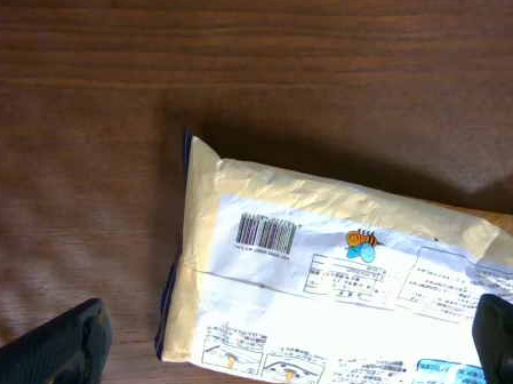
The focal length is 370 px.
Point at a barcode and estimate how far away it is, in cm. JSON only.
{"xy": [266, 232], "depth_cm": 16.5}
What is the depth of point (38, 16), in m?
0.166
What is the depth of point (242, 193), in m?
0.160
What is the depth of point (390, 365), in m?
0.193
